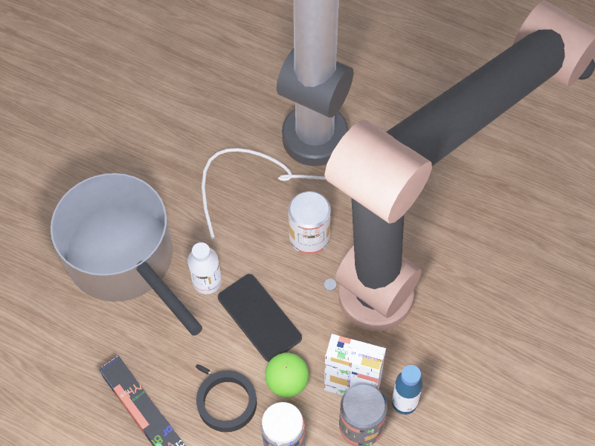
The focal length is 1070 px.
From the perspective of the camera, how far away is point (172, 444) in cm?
172.7

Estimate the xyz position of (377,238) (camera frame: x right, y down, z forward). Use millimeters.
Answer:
(118, 22, 1571)

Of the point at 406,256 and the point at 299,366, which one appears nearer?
the point at 299,366

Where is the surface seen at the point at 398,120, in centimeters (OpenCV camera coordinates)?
(19.5, -19.8, 206.9)

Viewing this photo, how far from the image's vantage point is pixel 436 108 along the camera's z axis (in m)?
1.515

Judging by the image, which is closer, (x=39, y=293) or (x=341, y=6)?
(x=39, y=293)

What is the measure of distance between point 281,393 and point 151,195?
42.6cm

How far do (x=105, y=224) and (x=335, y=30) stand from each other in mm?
570

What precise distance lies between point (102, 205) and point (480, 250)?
0.695m

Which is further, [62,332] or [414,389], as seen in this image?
[62,332]

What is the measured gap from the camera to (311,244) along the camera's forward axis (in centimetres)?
189.7

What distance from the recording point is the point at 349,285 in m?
1.793

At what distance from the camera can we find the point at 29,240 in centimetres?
195.7

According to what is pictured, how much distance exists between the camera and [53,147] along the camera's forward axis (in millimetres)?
2051

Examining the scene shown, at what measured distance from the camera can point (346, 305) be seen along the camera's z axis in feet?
6.064

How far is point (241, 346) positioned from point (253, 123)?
462mm

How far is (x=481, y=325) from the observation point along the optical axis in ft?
6.120
